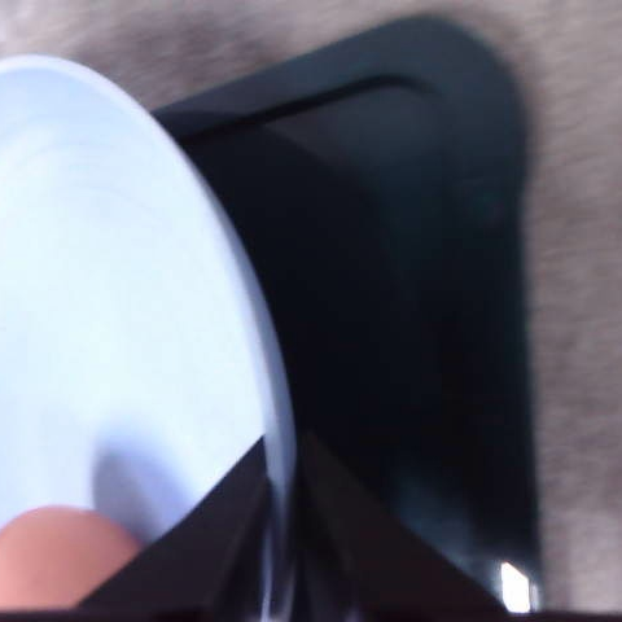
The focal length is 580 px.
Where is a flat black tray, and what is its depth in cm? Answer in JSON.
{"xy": [419, 259], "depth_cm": 12.2}
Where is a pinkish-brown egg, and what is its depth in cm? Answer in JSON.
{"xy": [44, 559], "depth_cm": 14.9}
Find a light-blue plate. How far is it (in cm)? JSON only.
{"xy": [57, 287], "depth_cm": 18.0}
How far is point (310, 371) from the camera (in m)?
0.140
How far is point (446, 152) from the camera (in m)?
0.117
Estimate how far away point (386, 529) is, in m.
0.083
